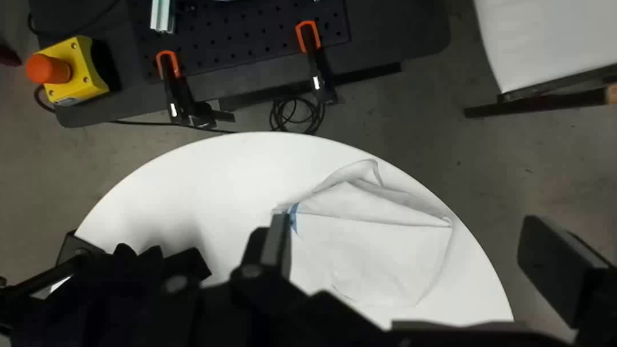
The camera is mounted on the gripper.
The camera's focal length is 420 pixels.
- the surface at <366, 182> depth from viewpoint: 704 millimetres.
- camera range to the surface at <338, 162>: 728 millimetres.
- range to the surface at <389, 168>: 718 millimetres.
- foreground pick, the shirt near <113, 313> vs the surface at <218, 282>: The shirt near <113, 313>.
